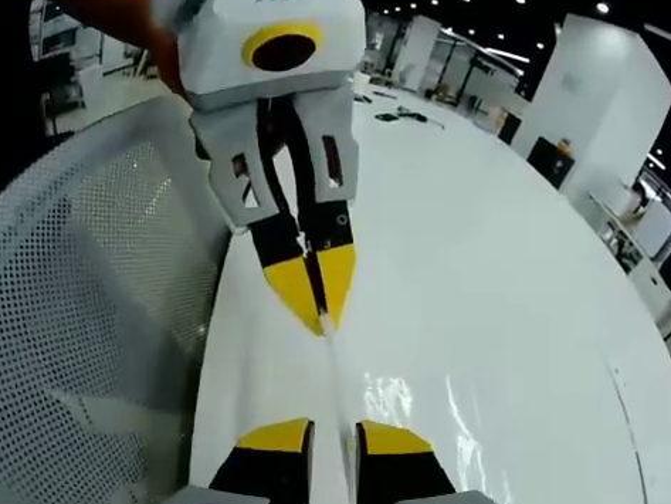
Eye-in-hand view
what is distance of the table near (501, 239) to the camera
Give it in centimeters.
48.7 cm
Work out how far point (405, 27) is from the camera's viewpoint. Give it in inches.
183.0 in
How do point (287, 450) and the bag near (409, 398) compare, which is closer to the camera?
Point (287, 450)
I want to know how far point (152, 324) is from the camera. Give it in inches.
7.5 in
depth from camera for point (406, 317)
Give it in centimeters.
28.8 cm
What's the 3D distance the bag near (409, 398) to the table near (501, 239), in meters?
0.387 m
